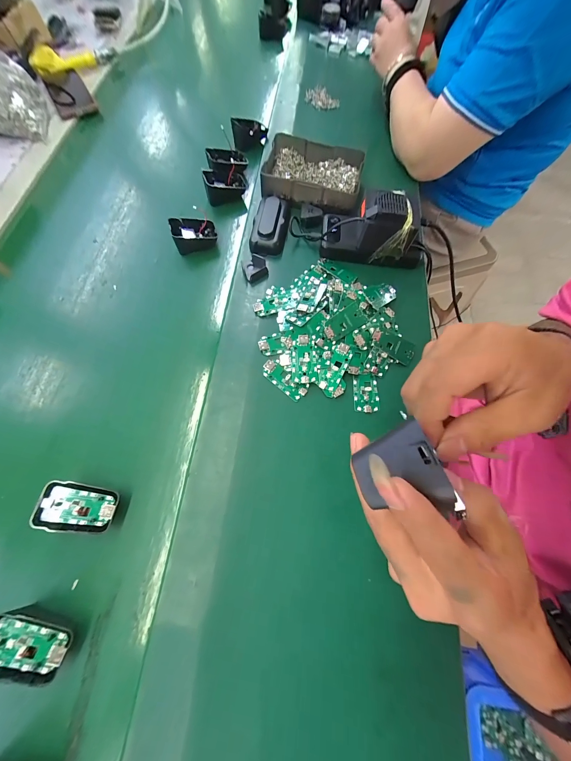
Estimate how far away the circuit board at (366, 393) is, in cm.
34.8
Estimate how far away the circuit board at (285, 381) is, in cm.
34.7
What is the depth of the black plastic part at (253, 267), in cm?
40.6
